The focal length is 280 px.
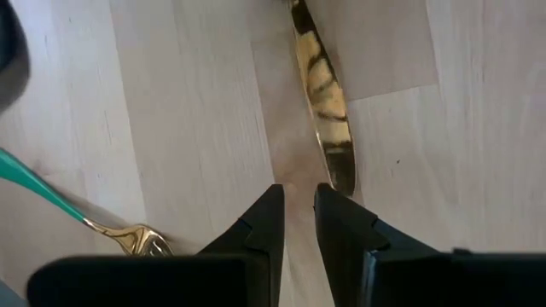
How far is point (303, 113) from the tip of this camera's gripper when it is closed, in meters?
0.061

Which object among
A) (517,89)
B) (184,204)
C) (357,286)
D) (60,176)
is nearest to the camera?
(357,286)

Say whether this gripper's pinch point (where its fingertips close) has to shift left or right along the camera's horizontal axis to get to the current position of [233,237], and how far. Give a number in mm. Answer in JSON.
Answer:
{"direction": "left", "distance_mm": 20}

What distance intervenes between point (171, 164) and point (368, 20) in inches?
5.57

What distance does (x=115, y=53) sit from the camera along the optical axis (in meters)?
0.183

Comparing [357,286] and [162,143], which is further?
[162,143]

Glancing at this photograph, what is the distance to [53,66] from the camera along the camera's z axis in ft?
0.644

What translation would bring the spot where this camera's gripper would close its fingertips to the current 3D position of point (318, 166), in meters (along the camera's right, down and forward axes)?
(0.015, -0.011, 0.045)

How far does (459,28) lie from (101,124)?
218 millimetres

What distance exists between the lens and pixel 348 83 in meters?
0.149

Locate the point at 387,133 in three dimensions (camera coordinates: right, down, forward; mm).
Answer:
(60, -10, 145)

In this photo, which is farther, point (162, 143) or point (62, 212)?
point (62, 212)

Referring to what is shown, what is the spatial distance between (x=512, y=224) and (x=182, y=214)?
0.177 metres

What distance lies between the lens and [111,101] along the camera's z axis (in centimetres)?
18.5

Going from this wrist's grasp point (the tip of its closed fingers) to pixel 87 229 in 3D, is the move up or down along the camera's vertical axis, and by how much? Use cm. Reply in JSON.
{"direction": "down", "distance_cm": 3.6}

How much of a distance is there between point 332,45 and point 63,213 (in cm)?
21.5

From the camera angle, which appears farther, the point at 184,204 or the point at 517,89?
the point at 184,204

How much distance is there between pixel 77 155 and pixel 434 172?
0.226m

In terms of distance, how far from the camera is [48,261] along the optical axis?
0.204 m

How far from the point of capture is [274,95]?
15.9cm

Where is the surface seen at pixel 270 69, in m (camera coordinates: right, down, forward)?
(-0.001, -0.048, 0.159)

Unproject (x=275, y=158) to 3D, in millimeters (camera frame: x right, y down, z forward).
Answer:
(2, 3, 160)

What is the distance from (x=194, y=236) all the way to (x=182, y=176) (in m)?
0.039

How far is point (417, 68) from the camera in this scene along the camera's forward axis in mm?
140

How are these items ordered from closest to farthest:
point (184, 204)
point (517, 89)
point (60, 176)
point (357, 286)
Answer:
point (357, 286)
point (517, 89)
point (184, 204)
point (60, 176)

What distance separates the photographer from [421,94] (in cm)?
14.0

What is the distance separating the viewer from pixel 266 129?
0.526 ft
